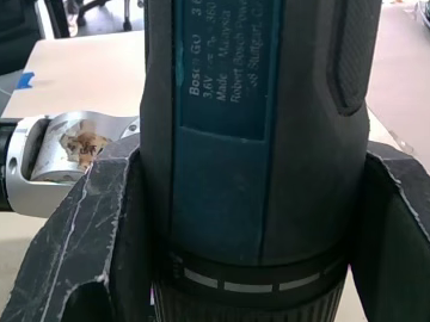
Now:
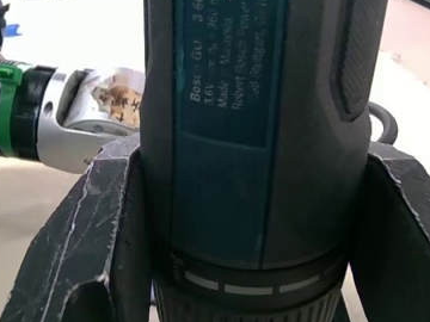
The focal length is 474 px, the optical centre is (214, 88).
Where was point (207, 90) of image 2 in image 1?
moved
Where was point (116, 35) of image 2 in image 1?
[120, 91]
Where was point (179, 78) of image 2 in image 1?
moved
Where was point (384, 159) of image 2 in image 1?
on the gripper
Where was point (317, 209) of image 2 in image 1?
on the gripper
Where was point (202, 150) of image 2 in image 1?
on the gripper
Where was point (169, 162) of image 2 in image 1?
on the gripper
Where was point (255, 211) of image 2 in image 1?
on the gripper
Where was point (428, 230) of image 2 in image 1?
on the gripper
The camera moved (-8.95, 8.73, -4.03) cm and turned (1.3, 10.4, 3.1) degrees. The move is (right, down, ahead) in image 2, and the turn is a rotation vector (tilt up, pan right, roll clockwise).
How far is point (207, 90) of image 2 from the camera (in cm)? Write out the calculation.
In image 1: it moved, so can't triangulate
Depth by eye ≈ 6.4 cm
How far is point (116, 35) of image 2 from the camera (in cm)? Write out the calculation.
In image 1: (120, 91)
Lens distortion: small
Corrected for the turn = (120, 91) rotated by (-1.3, -10.4, -3.1) degrees = (27, 110)
Shift in x = 27 - 116 = -89 px
Pixels from centre = 27 - 214 = -187 px
Depth = (focal length * move right - pixels from centre * move ahead) / shift = (474 * (-8.95) - (-187) * (-4.03)) / (-89) = (-4242.3 - 753.61) / (-89) = -4995.91 / (-89) = 56.1 cm
